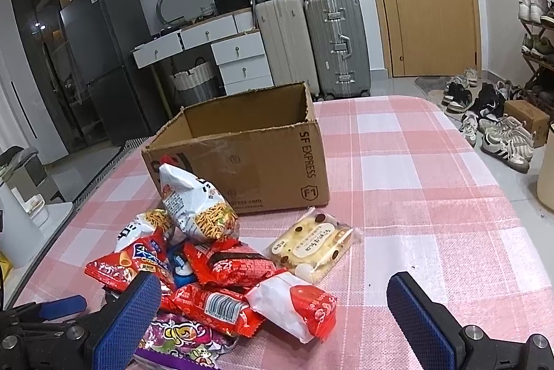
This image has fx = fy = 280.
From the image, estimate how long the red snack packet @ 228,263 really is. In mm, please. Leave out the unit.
70

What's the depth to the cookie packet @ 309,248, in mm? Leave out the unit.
235

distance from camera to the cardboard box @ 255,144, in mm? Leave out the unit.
250

